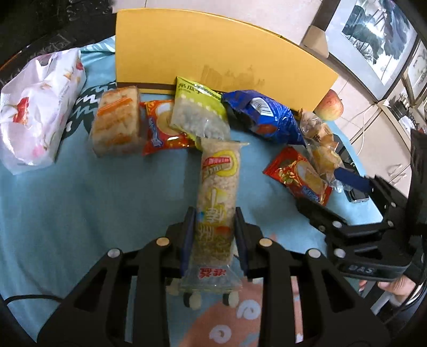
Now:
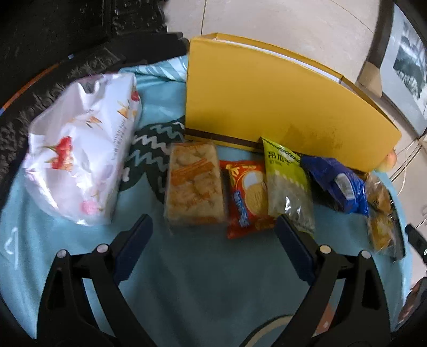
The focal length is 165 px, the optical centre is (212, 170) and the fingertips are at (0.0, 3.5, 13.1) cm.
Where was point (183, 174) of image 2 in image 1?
[107, 109]
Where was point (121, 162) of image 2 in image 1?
[64, 115]
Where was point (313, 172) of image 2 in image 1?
[230, 102]
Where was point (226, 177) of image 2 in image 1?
[145, 111]
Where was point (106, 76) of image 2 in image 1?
[57, 53]
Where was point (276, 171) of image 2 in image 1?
[183, 95]
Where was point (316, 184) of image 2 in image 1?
[234, 111]
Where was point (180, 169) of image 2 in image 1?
[105, 106]
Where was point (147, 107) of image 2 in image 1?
[90, 76]
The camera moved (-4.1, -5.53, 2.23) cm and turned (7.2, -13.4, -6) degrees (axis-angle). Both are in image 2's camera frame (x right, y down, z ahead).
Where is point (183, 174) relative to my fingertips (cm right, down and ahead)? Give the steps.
Same point in image 1: (107, 109)
Lens distortion: too large to triangulate
Depth by eye ≈ 13.7 cm
Right of the camera = (x − centre x) × depth ÷ focal length = (183 − 212) × 13.7 ÷ 165 = -2.4 cm
Down from the camera = (y − centre y) × depth ÷ focal length = (174 − 170) × 13.7 ÷ 165 = 0.3 cm
From the fingertips = (right, down, depth) − fingertips = (-2.4, 0.3, 13.7) − (0.0, 3.5, 13.1) = (-2.4, -3.2, 0.6) cm
If I closed now, would that point be between the fingertips? no
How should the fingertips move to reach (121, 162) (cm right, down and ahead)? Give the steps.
Same point in image 1: (64, 115)
Lens distortion: too large to triangulate
Depth by eye ≈ 14.3 cm
Right of the camera ≈ -9.0 cm
Down from the camera ≈ -0.7 cm
From the fingertips = (right, down, depth) − fingertips = (-9.0, -0.7, 14.3) − (0.0, 3.5, 13.1) = (-9.0, -4.2, 1.2) cm
If I closed now, would that point be between the fingertips? no
